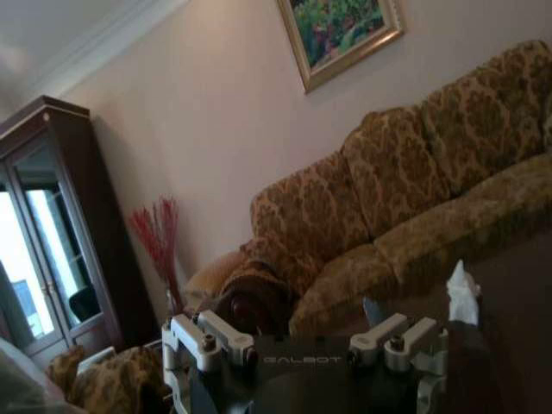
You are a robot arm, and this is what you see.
Prompt: What's the camera depth reading for point column 95, row 209?
Response: Roughly 7.1 feet.

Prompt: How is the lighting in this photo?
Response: The room is rather dim, especially at the lower right, while bright light shows in the glass at the left.

Prompt: in the picture how much farther away point column 98, row 143 is than point column 441, row 47
Response: Around 1.5 feet deeper.

Prompt: In terms of distance from the camera, does the point at column 461, row 292 exceed point column 366, row 114? Return a boolean.
Response: False

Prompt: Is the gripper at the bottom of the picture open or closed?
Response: The gripper looks open, with its two fingers spread well apart.

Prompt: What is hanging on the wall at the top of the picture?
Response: It is a painting in a gold-coloured frame.

